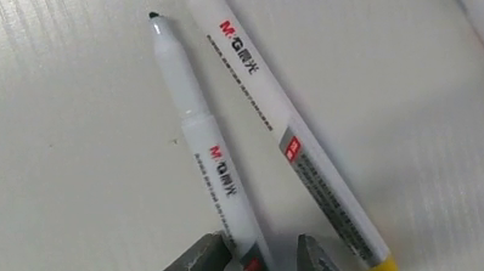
Does reaching the pen at (207, 142) mean moving the hand left or right? Use a full sentence.
Compared with the jaws, the pen at (207, 142) is off to the left.
